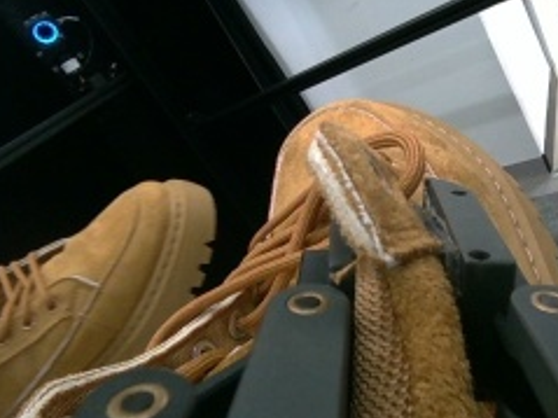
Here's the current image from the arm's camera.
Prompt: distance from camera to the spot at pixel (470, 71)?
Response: 160.2 centimeters

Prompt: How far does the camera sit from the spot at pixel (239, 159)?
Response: 166.4 centimeters

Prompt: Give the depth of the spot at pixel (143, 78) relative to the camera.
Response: 150.6 centimeters

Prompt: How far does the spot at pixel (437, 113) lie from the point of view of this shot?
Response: 174.9 centimeters

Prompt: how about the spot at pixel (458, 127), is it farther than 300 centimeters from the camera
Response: no

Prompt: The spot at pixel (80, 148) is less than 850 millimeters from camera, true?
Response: no

